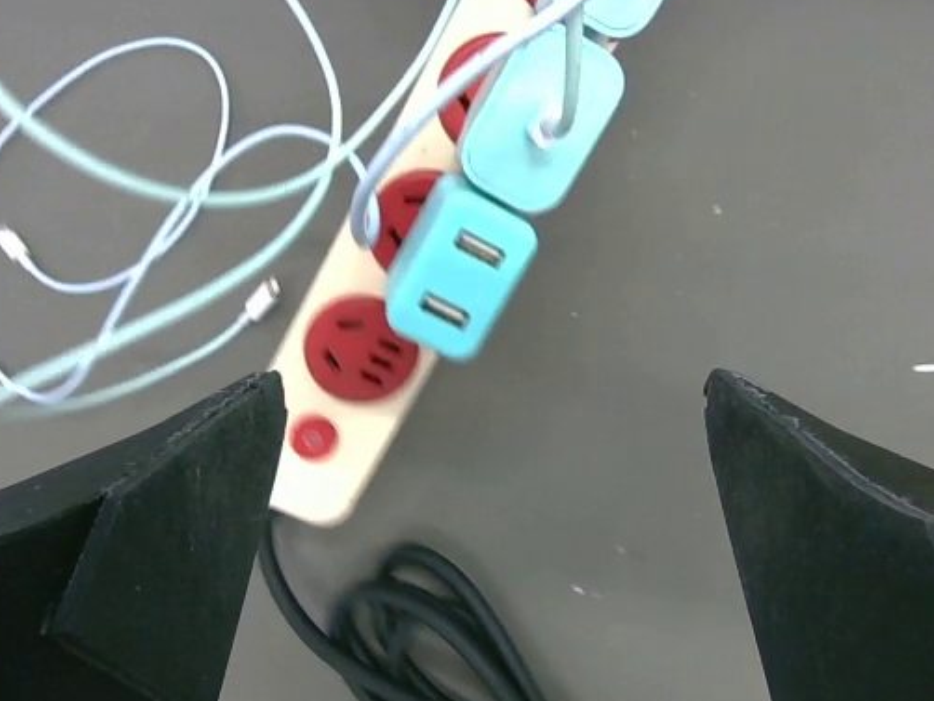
Is the beige power strip situated within 80 millimeters of the tips of the gripper's fingers, straight-line?
no
From the blue charger located at (464, 259), in which camera directions and by how much does the beige power strip located at (339, 437) lie? Left/right, up/down, forward/back please.
left: 43 millimeters, then down: 55 millimeters, then forward: 68 millimeters
